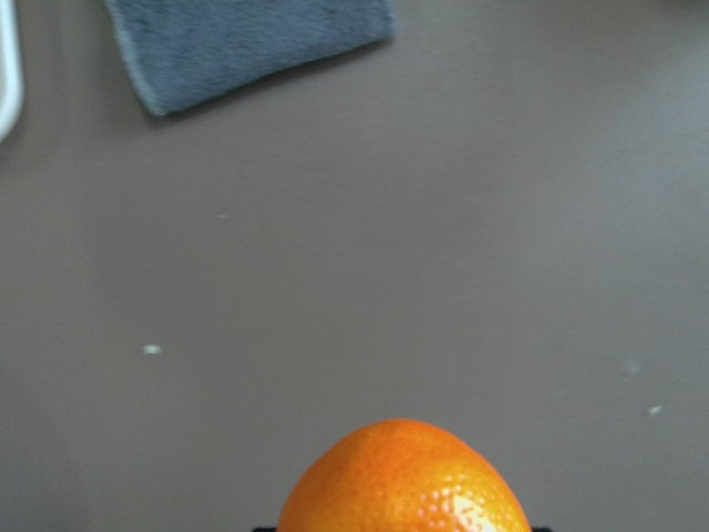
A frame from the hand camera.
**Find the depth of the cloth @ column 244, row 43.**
about 24 cm

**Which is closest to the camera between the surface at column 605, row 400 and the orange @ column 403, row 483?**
the orange @ column 403, row 483

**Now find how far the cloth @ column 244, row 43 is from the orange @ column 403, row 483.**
about 20 cm

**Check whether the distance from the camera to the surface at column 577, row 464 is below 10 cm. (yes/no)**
no

